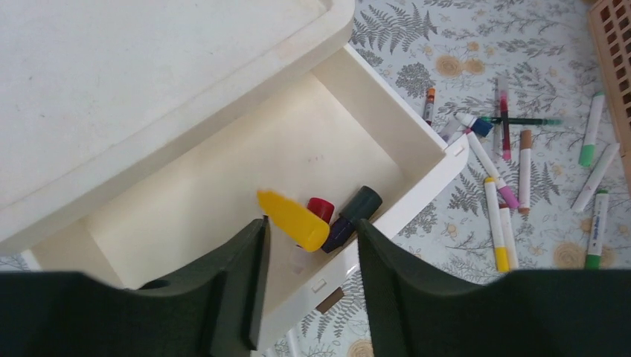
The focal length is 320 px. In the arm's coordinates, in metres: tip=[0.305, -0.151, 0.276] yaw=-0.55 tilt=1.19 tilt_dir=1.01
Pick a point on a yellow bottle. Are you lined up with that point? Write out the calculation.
Yellow bottle: at (303, 226)
Going straight down, the gripper lands at: (310, 240)
Error right in the picture: about -0.005 m
Error up in the picture: about 0.010 m
Picture right, in the arm's axes = (cos(yaw), sin(yaw)) = (cos(-0.55), sin(-0.55)) = (0.853, -0.523)
Picture up, in the arm's axes = (-sin(yaw), cos(yaw)) = (0.523, 0.853)
Move = error right * picture right + error up * picture up = -0.005 * (0.853, -0.523) + 0.010 * (0.523, 0.853) = (0.001, 0.011) m
Goal = tip + move = (0.305, -0.151) + (0.001, 0.011) = (0.306, -0.140) m
Distance to move = sqrt(0.001^2 + 0.011^2) = 0.011 m
Lined up (within 0.02 m)? 0.011 < 0.02, so yes
